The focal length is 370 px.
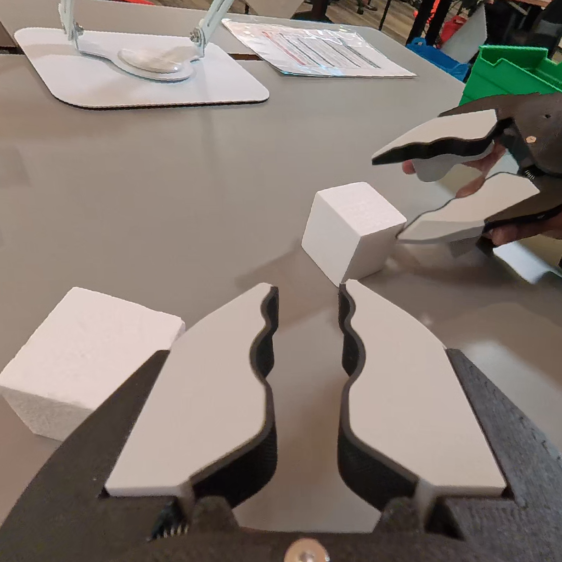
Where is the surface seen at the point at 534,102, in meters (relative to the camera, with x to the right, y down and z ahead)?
(0.181, -0.125, 0.258)

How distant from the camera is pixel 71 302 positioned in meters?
0.161

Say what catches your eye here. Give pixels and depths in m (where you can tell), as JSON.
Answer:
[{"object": "grey table", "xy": [120, 213], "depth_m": 0.276}, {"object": "small white foam cube", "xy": [351, 235], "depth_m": 0.240}, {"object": "green bin", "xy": [540, 75]}, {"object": "laminated sheet", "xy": [316, 46], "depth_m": 0.643}, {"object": "larger foam block", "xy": [82, 356], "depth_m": 0.145}]

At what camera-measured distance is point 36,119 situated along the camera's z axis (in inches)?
13.15

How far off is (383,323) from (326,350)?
13.1 centimetres

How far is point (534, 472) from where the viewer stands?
0.059 m

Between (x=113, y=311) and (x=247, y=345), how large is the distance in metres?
0.092

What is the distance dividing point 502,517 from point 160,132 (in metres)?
0.380

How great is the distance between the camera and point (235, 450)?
0.067m

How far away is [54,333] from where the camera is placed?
15.0 cm

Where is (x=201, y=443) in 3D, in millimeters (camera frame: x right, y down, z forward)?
(-15, 31, 69)

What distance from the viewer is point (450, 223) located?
0.242 metres

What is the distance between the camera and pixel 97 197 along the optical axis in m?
0.283

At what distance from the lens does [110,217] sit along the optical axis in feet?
0.893

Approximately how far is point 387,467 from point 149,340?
4.65 inches
